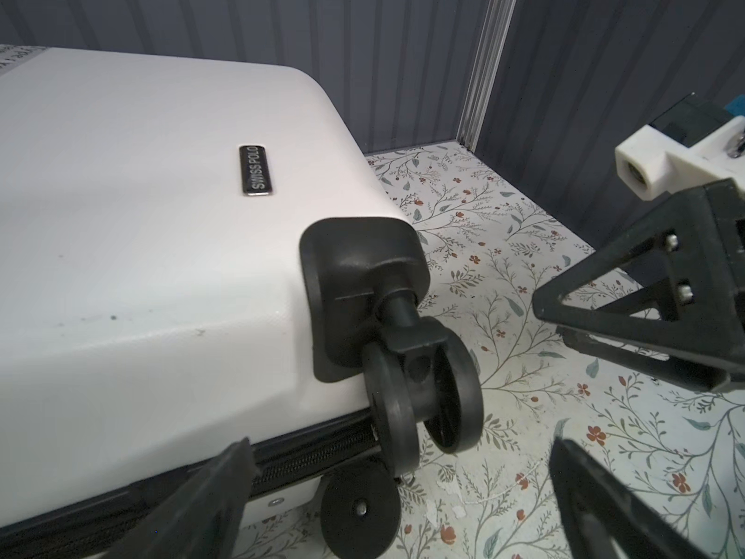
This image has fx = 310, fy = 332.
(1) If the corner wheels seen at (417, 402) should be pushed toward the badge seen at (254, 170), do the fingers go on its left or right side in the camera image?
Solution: right
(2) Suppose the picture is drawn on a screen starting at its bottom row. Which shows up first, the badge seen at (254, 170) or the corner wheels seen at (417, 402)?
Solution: the corner wheels
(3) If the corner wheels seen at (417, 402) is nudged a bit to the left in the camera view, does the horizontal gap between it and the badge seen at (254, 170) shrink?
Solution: yes
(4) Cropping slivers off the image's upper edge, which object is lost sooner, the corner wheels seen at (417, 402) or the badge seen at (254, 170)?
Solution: the badge
